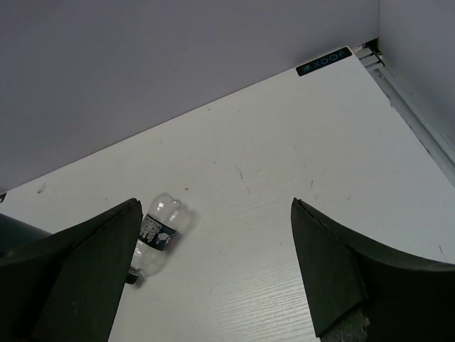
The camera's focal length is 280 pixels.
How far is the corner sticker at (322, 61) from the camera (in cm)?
54.5
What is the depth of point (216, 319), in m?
0.384
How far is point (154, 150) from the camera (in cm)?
63.6
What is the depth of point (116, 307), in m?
0.119
